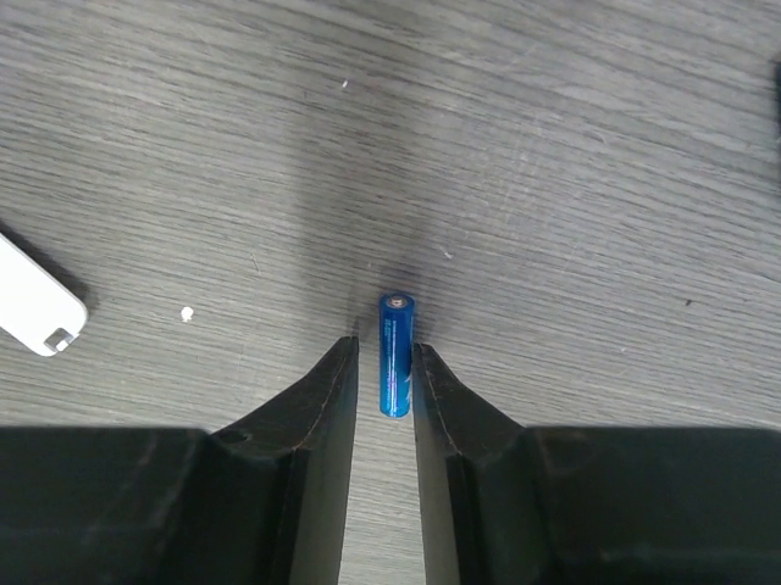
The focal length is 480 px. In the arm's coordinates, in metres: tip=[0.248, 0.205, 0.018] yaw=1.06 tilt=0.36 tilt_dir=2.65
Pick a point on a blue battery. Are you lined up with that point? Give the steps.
Blue battery: pixel (397, 307)
Going straight down, the gripper lands at: (383, 349)
Error right in the image ≈ 0.005 m
Error up in the image ≈ 0.016 m
Image right, in the arm's axes = (cos(yaw), sin(yaw)) = (cos(1.06), sin(1.06)) = (0.489, 0.872)
Image up, in the arm's axes = (-sin(yaw), cos(yaw)) = (-0.872, 0.489)
Move = error right * image right + error up * image up = 0.005 * (0.489, 0.872) + 0.016 * (-0.872, 0.489) = (-0.012, 0.012) m
Goal = tip + move = (0.248, 0.205) + (-0.012, 0.012) = (0.236, 0.217) m
Distance to move = sqrt((-0.012)^2 + 0.012^2) = 0.017 m
Lined up (within 0.02 m)? 0.017 < 0.02, so yes
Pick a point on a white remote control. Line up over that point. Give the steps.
White remote control: pixel (42, 313)
Going straight down, the gripper lands at: (383, 349)
Error right in the image ≈ -0.100 m
Error up in the image ≈ 0.014 m
Image right, in the arm's axes = (cos(yaw), sin(yaw)) = (cos(1.06), sin(1.06)) = (0.489, 0.872)
Image up, in the arm's axes = (-sin(yaw), cos(yaw)) = (-0.872, 0.489)
Move = error right * image right + error up * image up = -0.100 * (0.489, 0.872) + 0.014 * (-0.872, 0.489) = (-0.061, -0.080) m
Goal = tip + move = (0.248, 0.205) + (-0.061, -0.080) = (0.187, 0.125) m
Distance to move = sqrt((-0.061)^2 + (-0.080)^2) = 0.101 m
Lined up before moving (within 0.02 m)? 0.101 >= 0.02, so no
